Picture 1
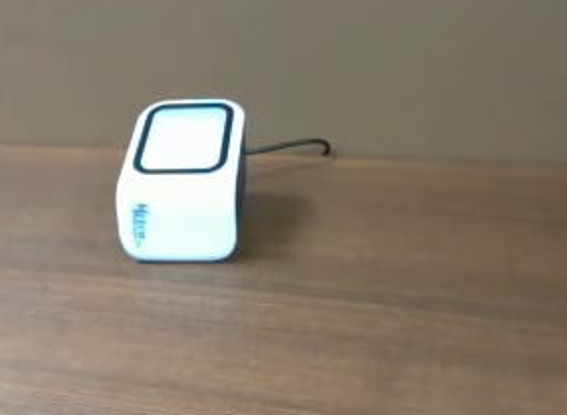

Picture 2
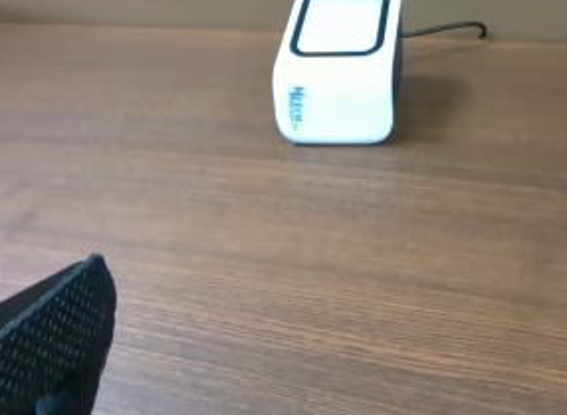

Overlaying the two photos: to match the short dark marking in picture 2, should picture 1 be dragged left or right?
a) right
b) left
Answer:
a
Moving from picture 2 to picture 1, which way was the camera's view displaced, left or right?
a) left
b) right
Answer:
b
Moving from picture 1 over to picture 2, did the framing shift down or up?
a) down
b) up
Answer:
a
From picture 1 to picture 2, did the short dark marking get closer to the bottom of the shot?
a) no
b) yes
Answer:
a
